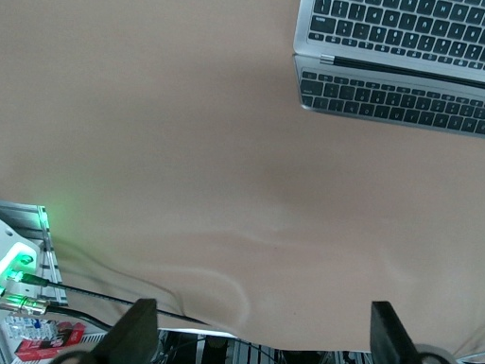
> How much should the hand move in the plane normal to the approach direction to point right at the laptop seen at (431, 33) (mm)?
right by 168, up by 191
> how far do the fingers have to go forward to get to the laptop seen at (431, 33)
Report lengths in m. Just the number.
0.255
